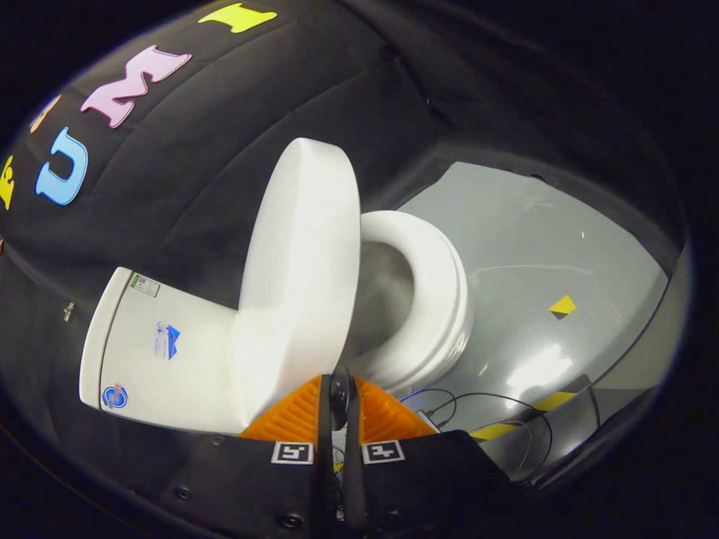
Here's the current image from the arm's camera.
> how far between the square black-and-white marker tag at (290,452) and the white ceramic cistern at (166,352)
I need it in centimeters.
Just about 42 centimeters.
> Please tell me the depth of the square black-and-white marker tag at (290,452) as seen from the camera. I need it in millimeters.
56 millimeters, roughly.
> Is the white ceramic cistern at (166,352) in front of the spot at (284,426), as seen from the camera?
No.
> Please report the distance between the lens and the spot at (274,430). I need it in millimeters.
Approximately 74 millimeters.
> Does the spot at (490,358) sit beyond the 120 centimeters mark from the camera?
No.
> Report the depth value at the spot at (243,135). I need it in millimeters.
It's 570 millimeters away.
